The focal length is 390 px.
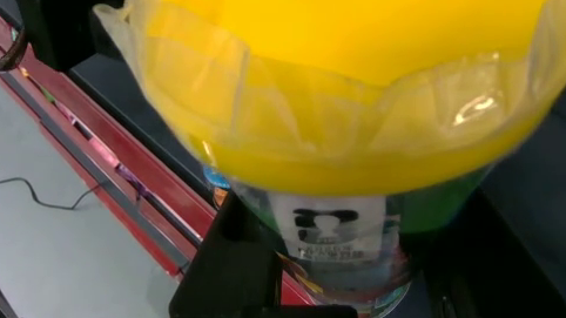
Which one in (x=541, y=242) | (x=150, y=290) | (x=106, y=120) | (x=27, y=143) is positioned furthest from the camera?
(x=27, y=143)

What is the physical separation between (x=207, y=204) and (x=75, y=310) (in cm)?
113.6

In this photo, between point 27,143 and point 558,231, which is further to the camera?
point 27,143

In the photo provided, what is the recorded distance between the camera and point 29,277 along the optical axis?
131.4cm

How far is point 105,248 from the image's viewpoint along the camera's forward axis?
1.317 m

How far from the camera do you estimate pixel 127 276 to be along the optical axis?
4.126ft

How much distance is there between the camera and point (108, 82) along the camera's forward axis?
43.2 cm

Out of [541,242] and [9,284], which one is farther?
[9,284]

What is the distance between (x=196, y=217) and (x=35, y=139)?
1.500m

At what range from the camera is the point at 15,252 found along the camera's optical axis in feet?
4.468

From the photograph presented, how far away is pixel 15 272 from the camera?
1327 millimetres

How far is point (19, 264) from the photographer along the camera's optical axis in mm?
1339

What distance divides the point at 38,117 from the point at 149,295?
85.5cm

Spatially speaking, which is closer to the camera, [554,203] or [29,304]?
[554,203]

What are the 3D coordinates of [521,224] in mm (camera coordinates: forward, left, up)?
(305, -196, -54)

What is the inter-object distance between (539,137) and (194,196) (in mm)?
329

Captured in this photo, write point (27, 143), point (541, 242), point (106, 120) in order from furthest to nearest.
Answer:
point (27, 143)
point (106, 120)
point (541, 242)

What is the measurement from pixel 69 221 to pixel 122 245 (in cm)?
23.2

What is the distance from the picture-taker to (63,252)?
4.388 ft

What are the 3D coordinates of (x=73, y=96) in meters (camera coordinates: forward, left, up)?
(0.442, 0.229, 0.069)

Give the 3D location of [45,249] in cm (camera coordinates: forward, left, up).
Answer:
(135.2, 77.5, -29.4)

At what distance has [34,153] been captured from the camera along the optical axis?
154.0 cm

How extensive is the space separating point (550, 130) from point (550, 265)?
14.3 cm
